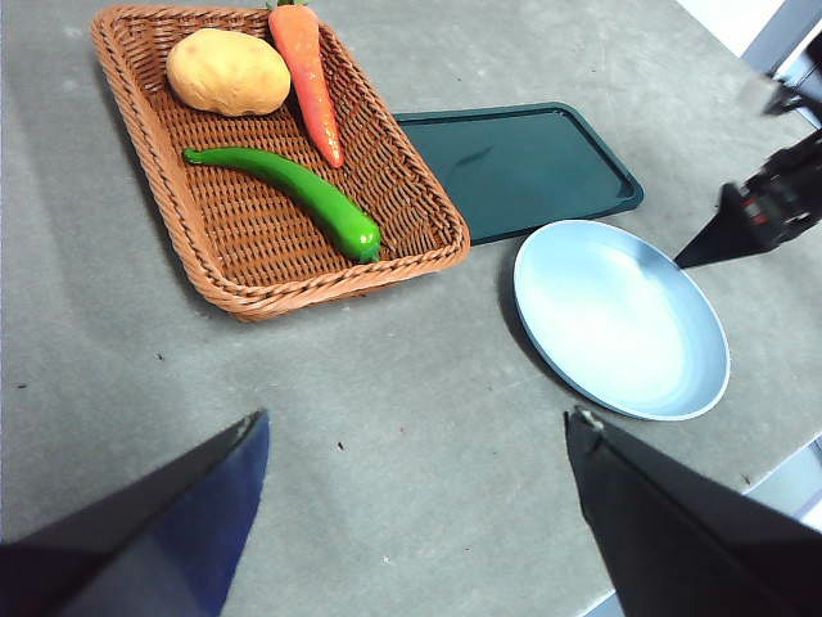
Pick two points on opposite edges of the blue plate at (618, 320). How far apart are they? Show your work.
Physical size: about 19.7 cm
Opposite edges: (532, 234), (707, 410)
Size in the image = sqrt((707 - 532)^2 + (410 - 234)^2) = 248 px
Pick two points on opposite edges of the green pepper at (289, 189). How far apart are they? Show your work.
Physical size: about 14.3 cm
Opposite edges: (218, 147), (379, 243)
Size in the image = sqrt((379 - 218)^2 + (243 - 147)^2) = 187 px
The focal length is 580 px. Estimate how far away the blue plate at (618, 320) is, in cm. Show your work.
Depth = focal length * physical size / size in the image = 580 * 19.7 / 248 = 46.1 cm
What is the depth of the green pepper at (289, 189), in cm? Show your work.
Depth = focal length * physical size / size in the image = 580 * 14.3 / 187 = 44.4 cm
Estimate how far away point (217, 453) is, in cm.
10.6
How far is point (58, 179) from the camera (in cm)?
40.9
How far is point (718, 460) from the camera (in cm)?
46.1
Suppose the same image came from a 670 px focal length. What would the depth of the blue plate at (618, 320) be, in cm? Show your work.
Depth = focal length * physical size / size in the image = 670 * 19.7 / 248 = 53.2 cm
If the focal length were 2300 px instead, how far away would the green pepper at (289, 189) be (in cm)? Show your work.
Depth = focal length * physical size / size in the image = 2300 * 14.3 / 187 = 175.9 cm
